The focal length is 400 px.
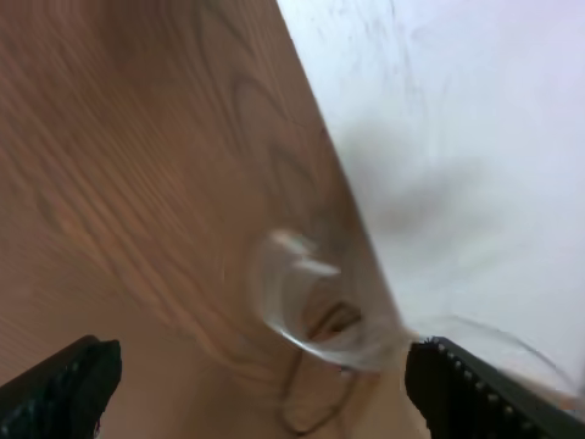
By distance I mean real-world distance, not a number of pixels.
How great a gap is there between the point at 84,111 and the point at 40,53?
52 millimetres

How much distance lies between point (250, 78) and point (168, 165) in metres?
0.146

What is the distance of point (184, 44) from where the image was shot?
15.11 inches

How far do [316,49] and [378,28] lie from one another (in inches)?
3.47

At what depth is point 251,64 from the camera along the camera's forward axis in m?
0.455

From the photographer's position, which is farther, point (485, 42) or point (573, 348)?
point (573, 348)

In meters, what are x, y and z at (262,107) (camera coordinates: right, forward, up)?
(-0.037, 0.483, 0.136)

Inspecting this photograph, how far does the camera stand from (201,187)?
436mm

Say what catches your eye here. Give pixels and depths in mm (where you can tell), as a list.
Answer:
- white cable [299,304]
- white wall [483,145]: 476 mm

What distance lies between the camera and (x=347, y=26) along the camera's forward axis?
445 mm

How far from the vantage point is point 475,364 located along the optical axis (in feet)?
0.264

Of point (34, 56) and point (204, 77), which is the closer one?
point (34, 56)

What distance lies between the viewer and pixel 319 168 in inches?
23.68

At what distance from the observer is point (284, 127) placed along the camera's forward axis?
20.54 inches

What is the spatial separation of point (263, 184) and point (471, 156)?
25.7 cm

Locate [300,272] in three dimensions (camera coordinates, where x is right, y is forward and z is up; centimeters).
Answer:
(1.1, 61.8, -8.2)

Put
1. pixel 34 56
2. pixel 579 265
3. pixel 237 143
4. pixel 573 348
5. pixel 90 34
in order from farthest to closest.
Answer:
pixel 573 348, pixel 579 265, pixel 237 143, pixel 90 34, pixel 34 56

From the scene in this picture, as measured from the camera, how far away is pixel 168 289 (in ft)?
1.408
